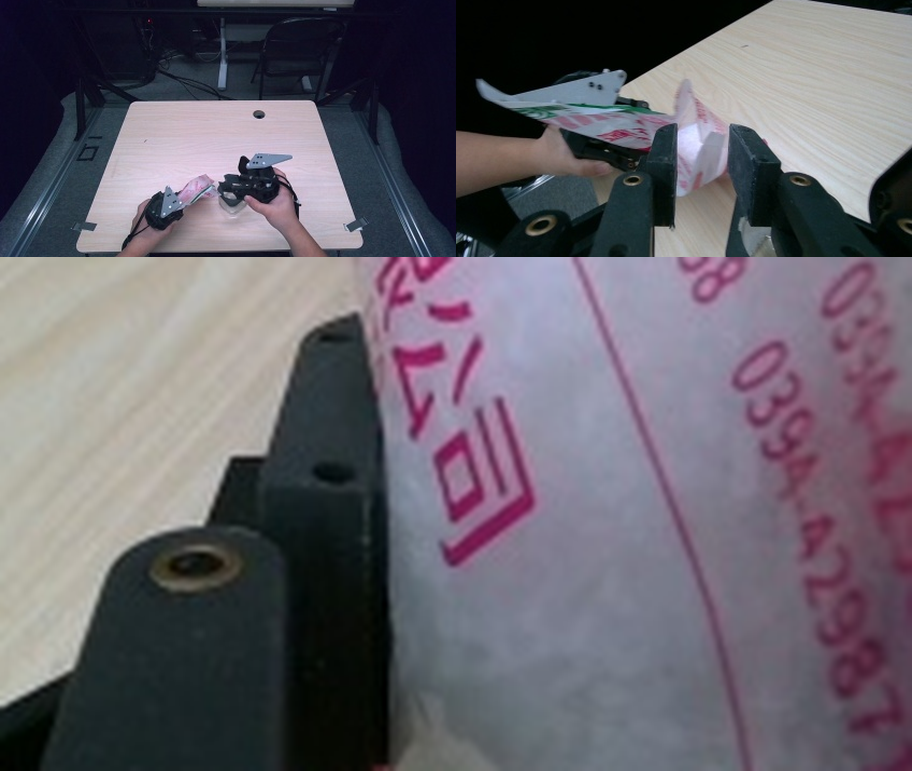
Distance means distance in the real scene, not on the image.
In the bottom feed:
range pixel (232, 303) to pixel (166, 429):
1.0 inches
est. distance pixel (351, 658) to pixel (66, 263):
5.9 inches
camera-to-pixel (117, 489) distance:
6.9 inches
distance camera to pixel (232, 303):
7.4 inches
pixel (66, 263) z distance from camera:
8.0 inches
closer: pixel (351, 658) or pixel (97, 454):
Pixel (351, 658)
